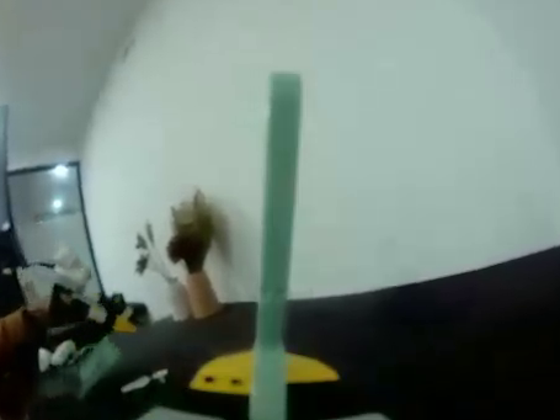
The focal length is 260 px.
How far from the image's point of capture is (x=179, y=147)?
2.922 feet

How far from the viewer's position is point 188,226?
75.9 cm

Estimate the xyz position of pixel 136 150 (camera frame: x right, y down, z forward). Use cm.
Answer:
(-72.0, -31.1, 114.1)

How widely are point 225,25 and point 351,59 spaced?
0.472 metres

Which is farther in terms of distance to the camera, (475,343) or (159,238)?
(159,238)

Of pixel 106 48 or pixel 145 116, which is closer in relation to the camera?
pixel 145 116

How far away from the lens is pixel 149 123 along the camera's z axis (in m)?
1.024

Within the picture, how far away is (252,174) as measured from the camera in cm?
69.0

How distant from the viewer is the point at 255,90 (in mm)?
647

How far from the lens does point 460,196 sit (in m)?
0.394

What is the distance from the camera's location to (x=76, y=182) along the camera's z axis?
2.163m

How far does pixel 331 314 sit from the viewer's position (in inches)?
18.09

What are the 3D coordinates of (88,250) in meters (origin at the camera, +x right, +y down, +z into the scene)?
(-1.952, 0.381, 2.086)

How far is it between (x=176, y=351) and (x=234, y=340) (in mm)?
137

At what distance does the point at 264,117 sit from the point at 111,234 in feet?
5.116

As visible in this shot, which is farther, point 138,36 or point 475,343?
point 138,36

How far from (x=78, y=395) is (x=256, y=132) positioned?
0.733 m

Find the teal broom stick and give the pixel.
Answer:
(278, 251)
